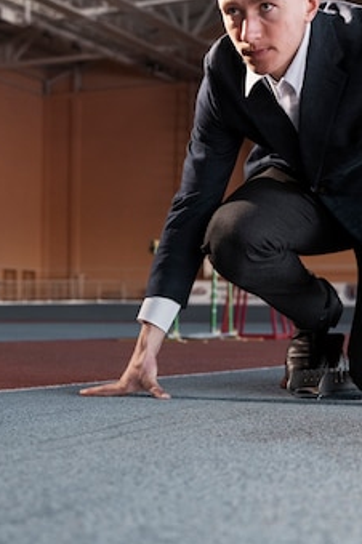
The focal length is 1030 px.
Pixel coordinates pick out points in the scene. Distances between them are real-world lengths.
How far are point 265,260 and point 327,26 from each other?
0.70 m

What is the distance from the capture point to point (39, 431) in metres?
2.07

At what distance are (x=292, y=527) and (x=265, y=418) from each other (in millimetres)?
1176

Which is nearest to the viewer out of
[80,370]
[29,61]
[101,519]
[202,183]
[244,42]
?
[101,519]

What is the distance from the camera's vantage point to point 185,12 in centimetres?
1932

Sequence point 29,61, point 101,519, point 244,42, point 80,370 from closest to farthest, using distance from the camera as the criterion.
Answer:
point 101,519 < point 244,42 < point 80,370 < point 29,61

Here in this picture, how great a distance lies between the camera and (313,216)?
3.02 metres

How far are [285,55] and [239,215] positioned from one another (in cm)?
54

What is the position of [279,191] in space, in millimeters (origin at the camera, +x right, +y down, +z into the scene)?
(288, -236, 3009)

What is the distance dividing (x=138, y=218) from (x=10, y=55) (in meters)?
4.60

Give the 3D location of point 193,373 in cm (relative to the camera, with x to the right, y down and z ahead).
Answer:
(5, 43, 434)

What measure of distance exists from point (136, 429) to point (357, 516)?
88 cm

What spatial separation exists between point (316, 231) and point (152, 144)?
21.2 meters

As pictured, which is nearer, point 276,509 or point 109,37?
point 276,509

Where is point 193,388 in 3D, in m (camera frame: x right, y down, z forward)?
(0.04, 0.38, 3.38)

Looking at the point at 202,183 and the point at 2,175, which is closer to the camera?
the point at 202,183

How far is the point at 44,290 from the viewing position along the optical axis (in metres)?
24.3

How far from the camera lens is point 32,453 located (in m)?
1.76

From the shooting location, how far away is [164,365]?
504 cm

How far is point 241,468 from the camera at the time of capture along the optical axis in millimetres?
1632

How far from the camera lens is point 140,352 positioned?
2.88m

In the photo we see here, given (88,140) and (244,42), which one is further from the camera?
(88,140)

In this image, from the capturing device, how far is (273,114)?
2718mm
